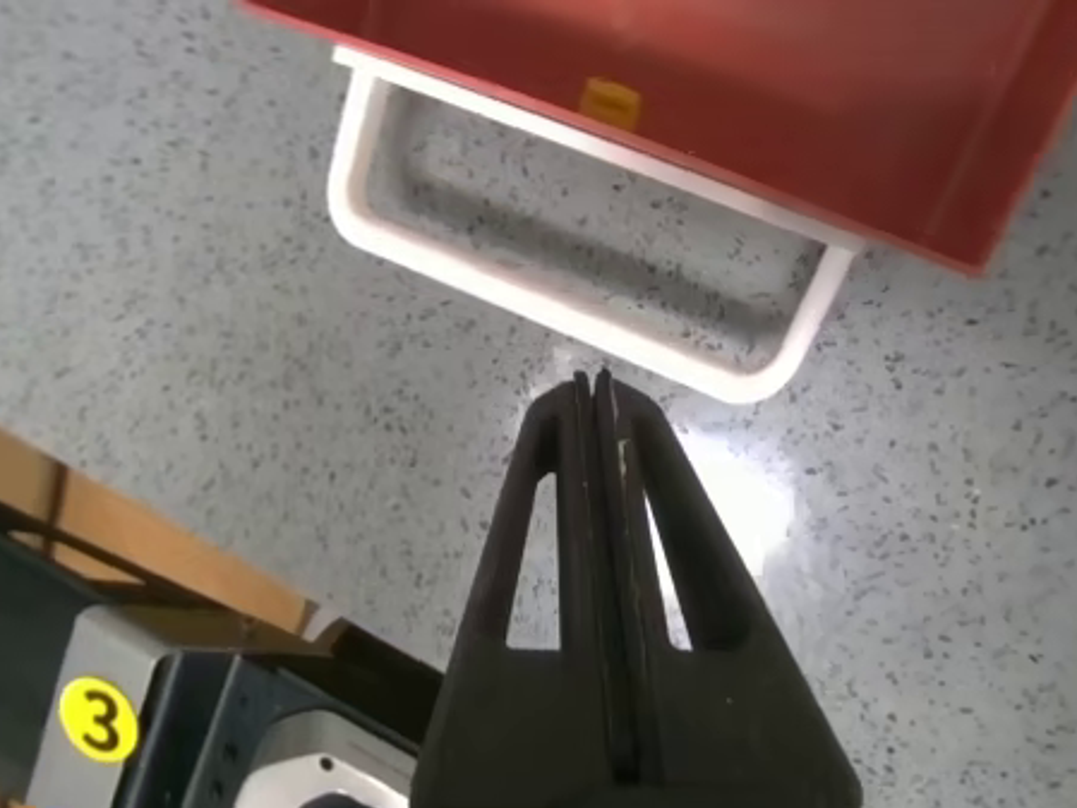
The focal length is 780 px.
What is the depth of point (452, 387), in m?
0.285
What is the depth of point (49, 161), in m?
0.311
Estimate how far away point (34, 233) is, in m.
0.322
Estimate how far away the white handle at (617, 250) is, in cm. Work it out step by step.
True size ~ 14.9 cm
Edge pixels: (337, 139), (816, 329)
Apparent size = sqrt((816 - 337)**2 + (329 - 139)**2) = 515 px
Distance = focal length * true size / apparent size = 780 * 14.9 / 515 = 22.6 cm
